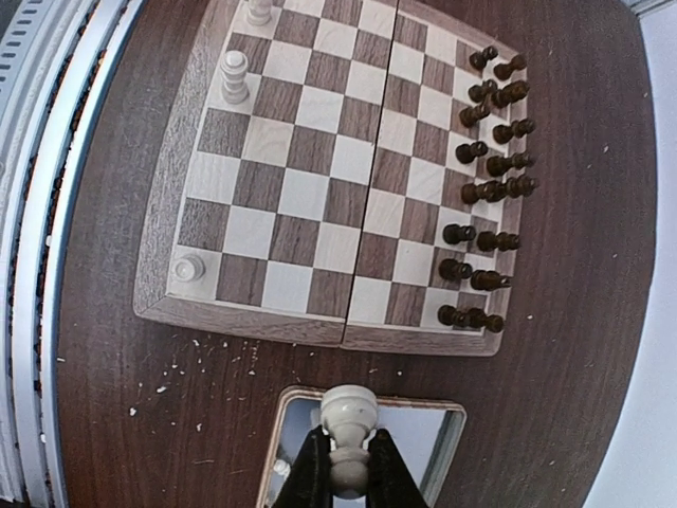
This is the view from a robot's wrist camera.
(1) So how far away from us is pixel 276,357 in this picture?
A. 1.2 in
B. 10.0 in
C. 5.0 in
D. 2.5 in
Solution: B.
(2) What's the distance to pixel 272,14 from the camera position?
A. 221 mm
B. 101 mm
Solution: A.
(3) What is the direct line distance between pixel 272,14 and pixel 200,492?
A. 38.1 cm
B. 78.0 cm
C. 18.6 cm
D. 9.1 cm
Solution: A.
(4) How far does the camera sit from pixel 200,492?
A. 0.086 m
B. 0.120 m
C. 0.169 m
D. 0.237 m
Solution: D.
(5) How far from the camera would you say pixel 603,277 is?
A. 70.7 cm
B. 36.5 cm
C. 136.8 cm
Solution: B.
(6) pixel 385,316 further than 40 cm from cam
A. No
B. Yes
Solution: A.
